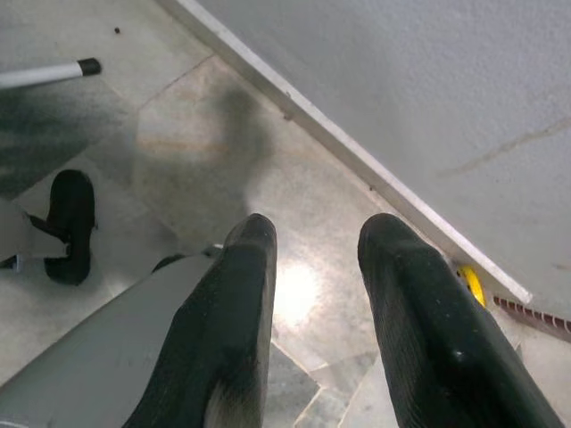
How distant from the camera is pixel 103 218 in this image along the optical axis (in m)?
0.62

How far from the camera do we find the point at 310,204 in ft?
2.10

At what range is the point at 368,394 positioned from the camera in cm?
64.7

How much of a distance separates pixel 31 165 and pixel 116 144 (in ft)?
0.47

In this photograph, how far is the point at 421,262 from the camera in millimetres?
70

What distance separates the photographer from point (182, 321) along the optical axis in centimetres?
6.1

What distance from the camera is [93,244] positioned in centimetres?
62.5

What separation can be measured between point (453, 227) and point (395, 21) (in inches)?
14.16

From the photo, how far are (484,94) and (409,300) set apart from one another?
26.5cm

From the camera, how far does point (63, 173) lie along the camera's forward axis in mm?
616

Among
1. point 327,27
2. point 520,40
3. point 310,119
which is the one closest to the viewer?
point 520,40

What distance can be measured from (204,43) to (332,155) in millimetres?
291

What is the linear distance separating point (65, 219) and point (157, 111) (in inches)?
9.36

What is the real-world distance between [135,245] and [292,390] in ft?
1.23

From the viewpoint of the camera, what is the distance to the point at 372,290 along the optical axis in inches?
3.44

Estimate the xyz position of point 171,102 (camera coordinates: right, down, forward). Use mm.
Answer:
(-198, -188, 623)

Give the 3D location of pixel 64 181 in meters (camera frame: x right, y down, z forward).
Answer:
(-0.377, -0.053, 0.615)

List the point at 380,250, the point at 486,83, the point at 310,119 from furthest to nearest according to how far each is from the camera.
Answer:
1. the point at 310,119
2. the point at 486,83
3. the point at 380,250

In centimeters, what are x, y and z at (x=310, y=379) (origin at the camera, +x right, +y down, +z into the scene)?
(4.1, 29.4, 64.0)

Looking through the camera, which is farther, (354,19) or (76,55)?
(76,55)

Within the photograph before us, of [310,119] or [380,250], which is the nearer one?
[380,250]

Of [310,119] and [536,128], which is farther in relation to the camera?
[310,119]

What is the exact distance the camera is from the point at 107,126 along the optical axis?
2.037 ft
